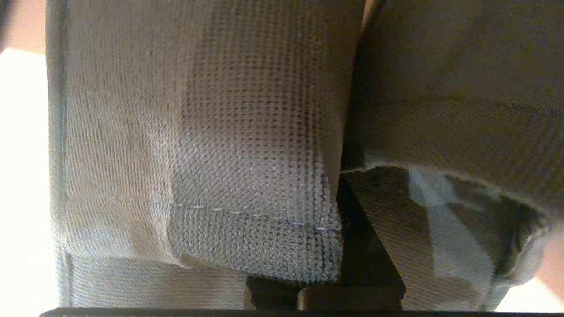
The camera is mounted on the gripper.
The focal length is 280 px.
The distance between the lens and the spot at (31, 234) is 29.1 centimetres.
